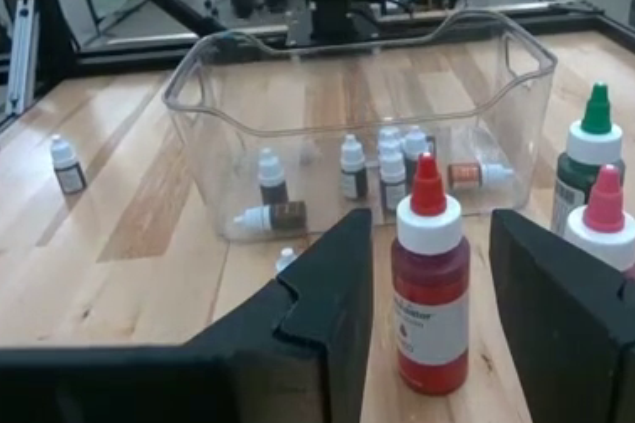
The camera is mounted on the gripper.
1. To get to the red bottle at (432, 250) in this view, which way must the pink bottle at (603, 227) slide, left or right? Format: JSON
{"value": "left"}
2. Toward which side of the frame must the tiny white-capped bottle at (62, 151) be moved to get to the red bottle at (432, 250)? Say left or right. Format: JSON
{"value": "right"}
3. If only the gripper can move, must it move right to line up with the green bottle at (592, 146)? Format: JSON
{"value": true}
4. Say whether the red bottle at (432, 250) appears up or down from the tiny white-capped bottle at (62, 151) in the image. Format: JSON
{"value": "down"}
5. Up or down in the image: which way must the tiny white-capped bottle at (62, 151) move to reach the pink bottle at (603, 227)? Format: JSON
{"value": "down"}
